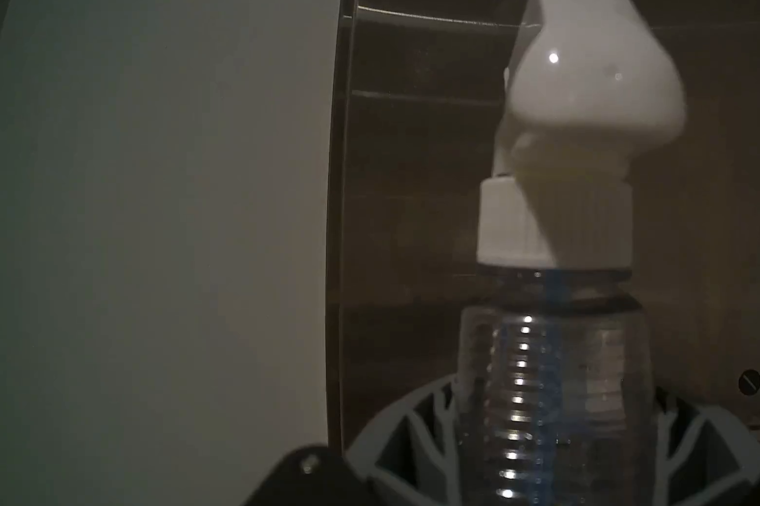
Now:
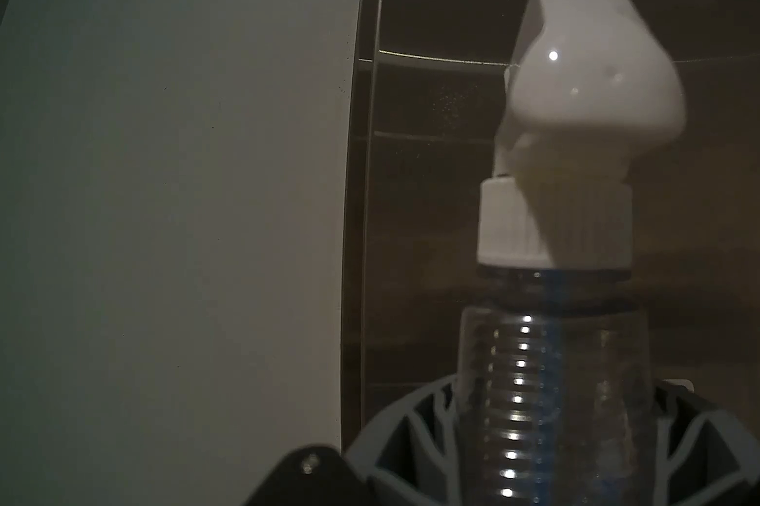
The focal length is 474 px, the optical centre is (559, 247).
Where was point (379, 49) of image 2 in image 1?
[358, 5]
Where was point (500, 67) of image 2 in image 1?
[476, 29]
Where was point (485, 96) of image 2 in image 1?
[457, 51]
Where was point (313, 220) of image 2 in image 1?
[297, 166]
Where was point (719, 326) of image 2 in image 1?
[674, 272]
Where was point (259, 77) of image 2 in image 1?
[247, 33]
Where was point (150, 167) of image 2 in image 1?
[147, 117]
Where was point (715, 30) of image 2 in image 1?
out of view
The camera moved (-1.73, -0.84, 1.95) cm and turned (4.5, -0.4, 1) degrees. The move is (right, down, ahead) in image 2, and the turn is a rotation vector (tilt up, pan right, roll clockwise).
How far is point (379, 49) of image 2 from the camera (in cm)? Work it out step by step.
Match in image 1: (358, 5)
Lens distortion: too large to triangulate
Depth ≈ 23.0 cm
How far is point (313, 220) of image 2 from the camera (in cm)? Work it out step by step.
Match in image 1: (297, 166)
Lens distortion: too large to triangulate
Depth ≈ 22.9 cm
